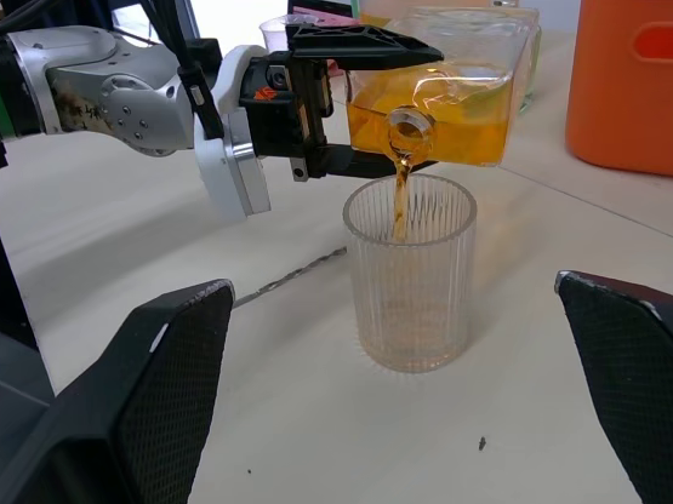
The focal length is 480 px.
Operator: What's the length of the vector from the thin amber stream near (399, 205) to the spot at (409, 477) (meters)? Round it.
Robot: 0.14 meters
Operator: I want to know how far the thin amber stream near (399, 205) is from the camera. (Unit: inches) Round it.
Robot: 11 inches
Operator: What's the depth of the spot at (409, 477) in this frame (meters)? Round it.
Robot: 0.23 meters
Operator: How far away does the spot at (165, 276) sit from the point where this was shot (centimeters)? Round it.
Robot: 37 centimeters
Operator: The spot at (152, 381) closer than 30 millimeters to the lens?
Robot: no
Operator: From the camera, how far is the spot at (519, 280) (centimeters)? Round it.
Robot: 32 centimeters
